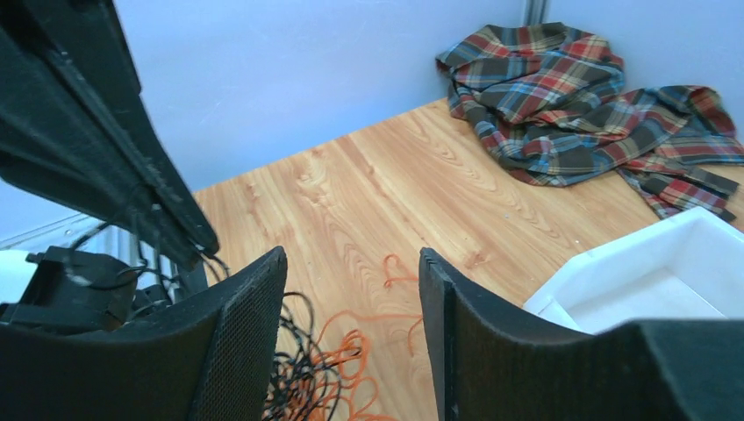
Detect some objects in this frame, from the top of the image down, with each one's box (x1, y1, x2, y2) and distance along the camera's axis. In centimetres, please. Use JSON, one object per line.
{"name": "plaid cloth", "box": [437, 23, 744, 221], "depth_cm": 54.0}
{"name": "white plastic bin", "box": [524, 208, 744, 333], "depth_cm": 35.8}
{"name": "orange string", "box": [287, 254, 423, 421], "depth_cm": 36.2}
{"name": "black string", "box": [262, 292, 342, 421], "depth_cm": 34.6}

